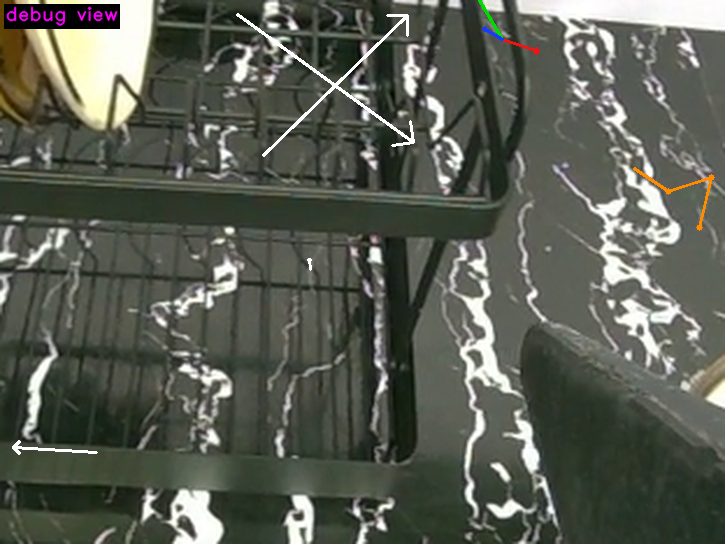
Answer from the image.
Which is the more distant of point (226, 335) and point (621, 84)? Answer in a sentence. It's point (621, 84).
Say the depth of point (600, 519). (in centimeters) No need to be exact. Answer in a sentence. The camera is 12 cm from point (600, 519).
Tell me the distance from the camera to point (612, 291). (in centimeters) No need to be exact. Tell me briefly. About 58 cm from the camera.
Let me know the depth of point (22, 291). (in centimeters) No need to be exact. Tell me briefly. About 51 cm from the camera.
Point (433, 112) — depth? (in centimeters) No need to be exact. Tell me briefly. 64 cm or so.
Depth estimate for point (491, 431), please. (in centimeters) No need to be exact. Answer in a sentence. I'd say 51 cm.
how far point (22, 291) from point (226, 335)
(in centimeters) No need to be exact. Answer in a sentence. I get 12 cm.
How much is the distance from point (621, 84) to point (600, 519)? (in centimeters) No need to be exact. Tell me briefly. Approximately 61 cm.
